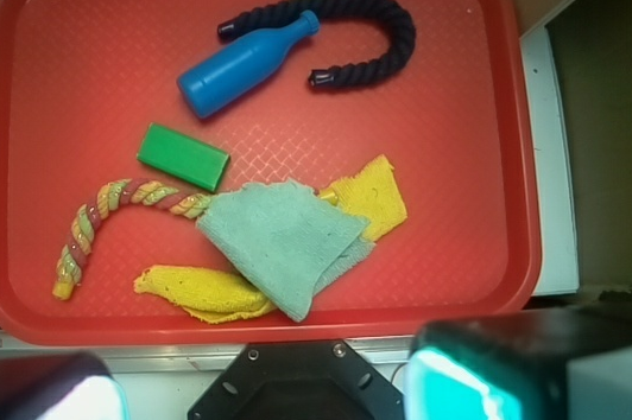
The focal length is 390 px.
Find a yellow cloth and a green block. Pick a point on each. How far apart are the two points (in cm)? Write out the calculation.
Yellow cloth: at (206, 291), depth ≈ 27.4 cm
Green block: at (183, 156), depth ≈ 28.1 cm
Gap across the image ≈ 9.8 cm
Depth gap = 28.1 - 27.4 = 0.7 cm
Distance = sqrt(gap across the image^2 + depth gap^2) = sqrt(9.8^2 + 0.7^2) = 9.8 cm
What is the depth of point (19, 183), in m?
0.288
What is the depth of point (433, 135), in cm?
29.7
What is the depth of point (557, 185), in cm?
29.9
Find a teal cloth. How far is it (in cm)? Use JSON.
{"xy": [282, 242], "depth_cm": 26.0}
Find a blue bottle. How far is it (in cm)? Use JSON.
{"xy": [242, 62], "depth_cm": 27.4}
